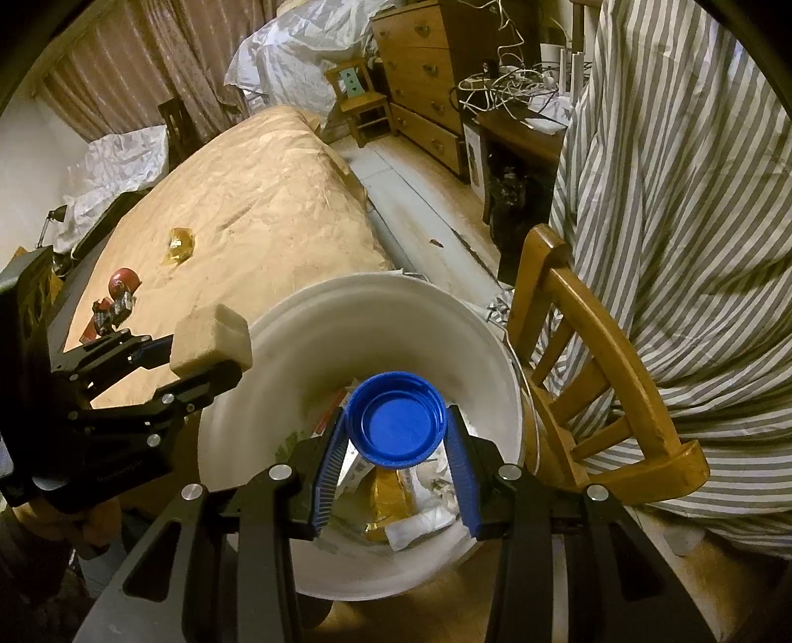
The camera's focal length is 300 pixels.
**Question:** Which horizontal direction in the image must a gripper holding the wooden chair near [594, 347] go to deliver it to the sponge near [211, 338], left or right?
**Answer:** Left

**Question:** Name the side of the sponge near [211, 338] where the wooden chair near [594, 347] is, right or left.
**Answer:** Right

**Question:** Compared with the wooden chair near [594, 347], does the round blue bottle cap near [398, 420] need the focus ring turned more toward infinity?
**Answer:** No

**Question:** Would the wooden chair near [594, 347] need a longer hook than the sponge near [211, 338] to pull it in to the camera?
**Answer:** Yes

